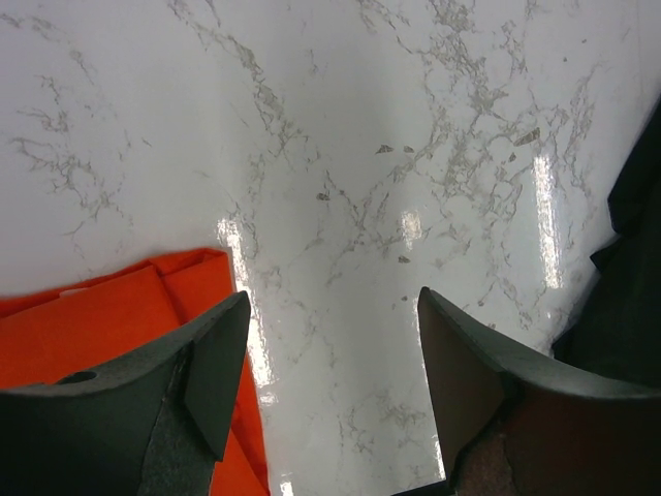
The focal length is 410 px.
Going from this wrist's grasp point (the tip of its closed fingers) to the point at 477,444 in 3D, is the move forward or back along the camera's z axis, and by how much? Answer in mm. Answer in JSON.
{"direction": "back", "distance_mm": 60}

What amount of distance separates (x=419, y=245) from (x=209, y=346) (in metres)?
0.26

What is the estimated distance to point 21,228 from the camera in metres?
0.29

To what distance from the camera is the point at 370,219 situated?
0.33 m

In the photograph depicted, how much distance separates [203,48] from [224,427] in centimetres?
27.4

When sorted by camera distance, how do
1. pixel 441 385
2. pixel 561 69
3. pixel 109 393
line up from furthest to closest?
1. pixel 561 69
2. pixel 441 385
3. pixel 109 393

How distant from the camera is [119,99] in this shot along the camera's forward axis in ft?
0.95

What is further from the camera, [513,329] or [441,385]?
[513,329]

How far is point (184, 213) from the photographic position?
0.31m

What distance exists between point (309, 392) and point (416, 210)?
0.18m

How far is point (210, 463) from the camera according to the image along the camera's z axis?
0.11m

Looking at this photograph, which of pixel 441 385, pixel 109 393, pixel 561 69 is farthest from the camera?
pixel 561 69

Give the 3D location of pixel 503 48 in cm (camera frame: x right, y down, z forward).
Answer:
(13.7, -16.5, 32.8)

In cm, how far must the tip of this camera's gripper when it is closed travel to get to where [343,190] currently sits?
18.7

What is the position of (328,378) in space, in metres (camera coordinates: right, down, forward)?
(-0.006, 0.110, 0.345)

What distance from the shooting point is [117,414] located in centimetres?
6.1

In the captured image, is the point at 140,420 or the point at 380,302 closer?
the point at 140,420

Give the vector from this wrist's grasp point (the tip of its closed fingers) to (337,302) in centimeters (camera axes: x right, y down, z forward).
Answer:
(0.2, 2.5, 18.7)

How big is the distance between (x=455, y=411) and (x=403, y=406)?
10.78 inches

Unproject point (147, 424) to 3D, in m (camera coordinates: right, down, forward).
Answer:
(-0.033, 0.031, 0.071)

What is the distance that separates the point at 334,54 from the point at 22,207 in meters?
0.26

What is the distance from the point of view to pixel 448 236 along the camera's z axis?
343mm

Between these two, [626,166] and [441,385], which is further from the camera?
[626,166]

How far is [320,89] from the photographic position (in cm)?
31.1

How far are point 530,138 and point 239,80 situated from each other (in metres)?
0.24

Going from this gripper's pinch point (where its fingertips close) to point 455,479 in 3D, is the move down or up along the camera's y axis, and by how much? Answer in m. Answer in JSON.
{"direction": "down", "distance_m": 0.042}

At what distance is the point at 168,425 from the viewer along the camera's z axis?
8.0 centimetres
